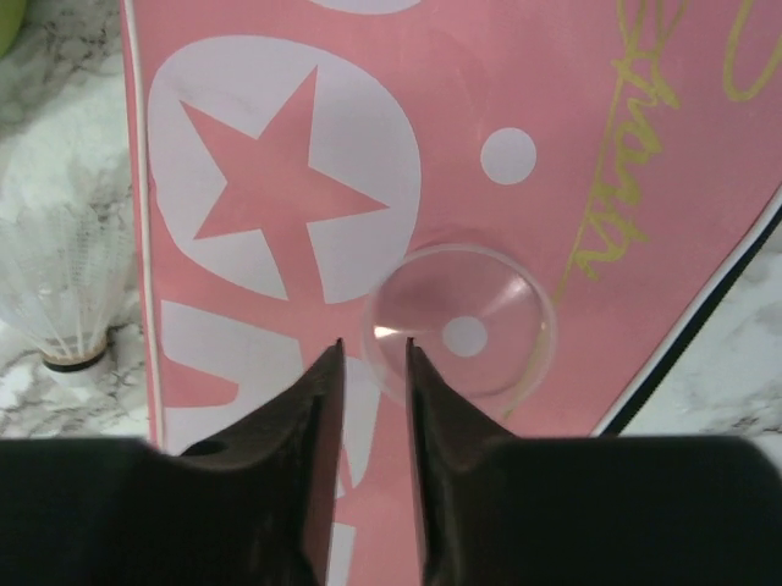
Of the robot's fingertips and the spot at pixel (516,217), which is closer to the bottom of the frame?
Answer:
The robot's fingertips.
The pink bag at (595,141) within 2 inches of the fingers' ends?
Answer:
No.
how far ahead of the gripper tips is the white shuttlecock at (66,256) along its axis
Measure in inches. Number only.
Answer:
3.1
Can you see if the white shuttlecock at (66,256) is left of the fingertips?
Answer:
Yes.
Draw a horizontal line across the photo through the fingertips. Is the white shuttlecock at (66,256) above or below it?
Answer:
Above.
